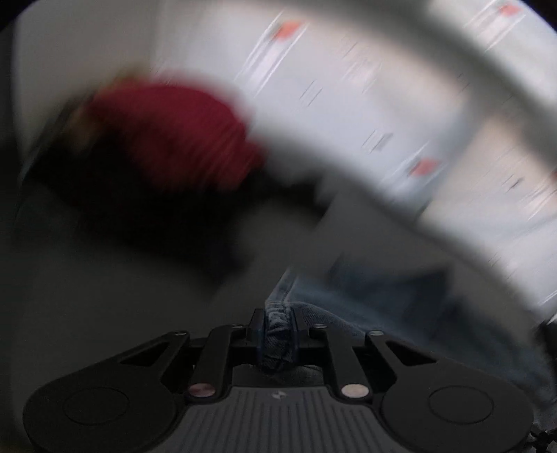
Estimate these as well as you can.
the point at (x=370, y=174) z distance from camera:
64.6cm.
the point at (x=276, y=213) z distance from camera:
46.8cm.
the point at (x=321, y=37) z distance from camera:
44.6cm.
